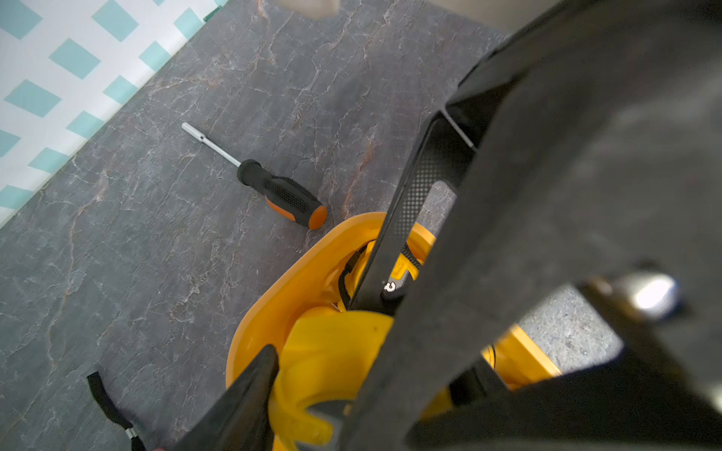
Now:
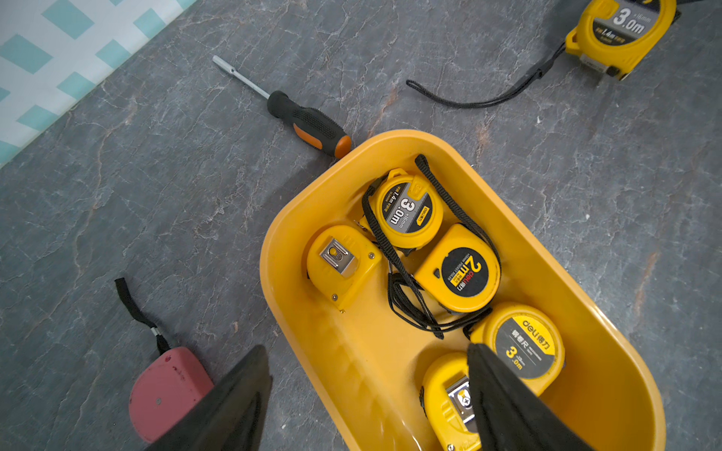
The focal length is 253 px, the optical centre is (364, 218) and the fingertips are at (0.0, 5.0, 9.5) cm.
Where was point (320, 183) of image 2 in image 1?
[299, 267]
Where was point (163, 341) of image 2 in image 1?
[139, 444]
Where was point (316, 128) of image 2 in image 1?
[287, 201]
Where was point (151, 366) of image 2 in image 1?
out of view
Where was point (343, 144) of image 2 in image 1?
[318, 214]
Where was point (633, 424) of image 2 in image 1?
out of view
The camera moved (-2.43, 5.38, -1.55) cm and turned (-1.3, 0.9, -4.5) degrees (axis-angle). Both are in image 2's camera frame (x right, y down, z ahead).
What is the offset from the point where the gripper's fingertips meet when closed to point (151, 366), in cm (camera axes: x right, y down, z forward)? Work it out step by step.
Match in image 1: out of view, so can't triangulate
Depth ≈ 21.4 cm
Right of the camera ≈ -18.1 cm
Down from the camera ≈ 11.8 cm
Offset = (right, down, depth) − fingertips = (-18.1, 11.8, 21.4) − (0.0, 5.0, 9.5) = (-18.1, 6.8, 11.9) cm
Between the fingers? no
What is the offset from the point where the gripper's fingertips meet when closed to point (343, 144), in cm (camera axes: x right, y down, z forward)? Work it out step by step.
Match in image 1: (318, 214)
Lens distortion: small
Without the rotation = (318, 214) rotated by (1.3, -0.9, 4.5) degrees = (315, 204)
Disparity in y = 204 − 144 = 60 px
Pixels from centre = 204 − 218 = -14 px
Depth = (focal length × move down − pixels from centre × move ahead) ÷ disparity = (253 × 5.38 − (-14) × (-1.55)) ÷ 60 = (1361.14 − 21.7) ÷ 60 = 1339.44 ÷ 60 = 22.3 cm
Right of the camera ≈ -1.9 cm
Down from the camera ≈ -6.2 cm
Offset = (right, down, depth) − fingertips = (-1.9, -6.2, 22.3) − (0.0, 5.0, 9.5) = (-1.9, -11.2, 12.8) cm
Between the fingers? no
